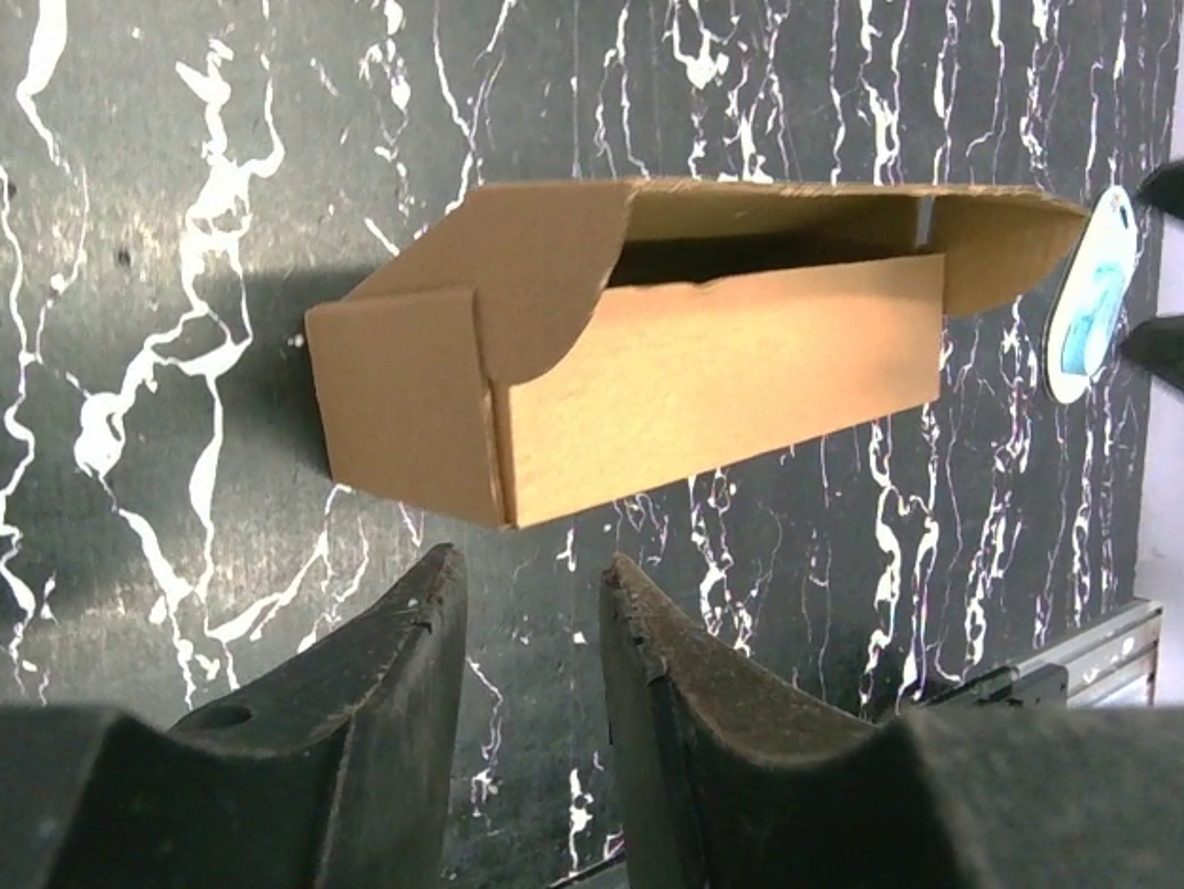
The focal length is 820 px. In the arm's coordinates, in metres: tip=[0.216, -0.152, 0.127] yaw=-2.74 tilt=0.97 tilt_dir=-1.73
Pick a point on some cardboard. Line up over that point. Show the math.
Cardboard: at (619, 331)
Where the gripper would land: (293, 490)
Offset right in the picture ≈ 0.038 m
Offset up in the picture ≈ 0.044 m
Picture right, in the arm's axes = (cos(yaw), sin(yaw)) = (cos(-2.74), sin(-2.74)) = (-0.920, -0.391)
Picture up, in the arm's axes = (-sin(yaw), cos(yaw)) = (0.391, -0.920)
Move = offset right · picture right + offset up · picture up = 0.038 · (-0.920, -0.391) + 0.044 · (0.391, -0.920) = (-0.018, -0.055) m
Goal = tip + move = (0.216, -0.152) + (-0.018, -0.055) = (0.198, -0.207) m
Distance to move = √((-0.018)² + (-0.055)²) = 0.058 m
Lined up already (within 0.02 m)? 0.058 ≥ 0.02, so no
